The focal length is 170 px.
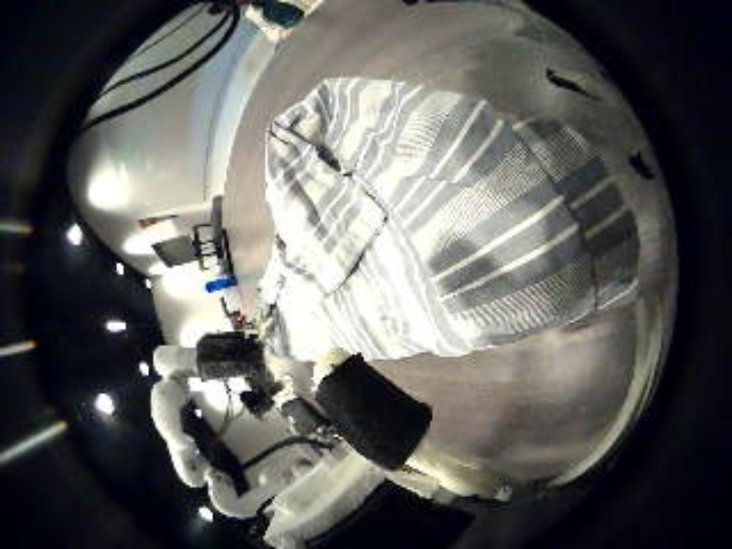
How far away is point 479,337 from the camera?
0.088m

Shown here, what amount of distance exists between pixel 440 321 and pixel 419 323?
1.00 inches

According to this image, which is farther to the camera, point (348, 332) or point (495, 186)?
point (348, 332)

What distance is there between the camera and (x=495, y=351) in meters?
0.119

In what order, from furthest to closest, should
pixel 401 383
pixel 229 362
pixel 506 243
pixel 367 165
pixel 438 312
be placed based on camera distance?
pixel 229 362 → pixel 401 383 → pixel 367 165 → pixel 438 312 → pixel 506 243

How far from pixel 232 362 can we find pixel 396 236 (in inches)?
15.33

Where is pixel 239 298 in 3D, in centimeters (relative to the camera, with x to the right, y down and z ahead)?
(-85.6, 20.0, 106.2)

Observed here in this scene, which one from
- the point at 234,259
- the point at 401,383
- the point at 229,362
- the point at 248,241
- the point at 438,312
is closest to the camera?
the point at 438,312

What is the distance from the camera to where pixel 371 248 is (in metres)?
0.162

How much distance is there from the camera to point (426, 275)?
111 mm

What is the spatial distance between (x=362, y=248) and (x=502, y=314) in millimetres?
123

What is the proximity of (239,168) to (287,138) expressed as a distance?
2.098ft

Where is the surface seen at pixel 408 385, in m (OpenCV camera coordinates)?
(0.064, 0.153, 0.199)

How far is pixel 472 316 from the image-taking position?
8.8 centimetres

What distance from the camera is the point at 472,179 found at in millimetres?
76

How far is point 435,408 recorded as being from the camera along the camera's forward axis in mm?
175

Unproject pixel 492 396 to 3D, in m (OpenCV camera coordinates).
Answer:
(0.137, 0.131, 0.122)

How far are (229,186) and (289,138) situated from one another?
908 mm

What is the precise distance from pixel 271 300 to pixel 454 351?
16.16 inches

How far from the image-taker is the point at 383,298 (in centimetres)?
16.9

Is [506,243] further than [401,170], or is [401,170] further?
[401,170]

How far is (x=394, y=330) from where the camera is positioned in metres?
0.168
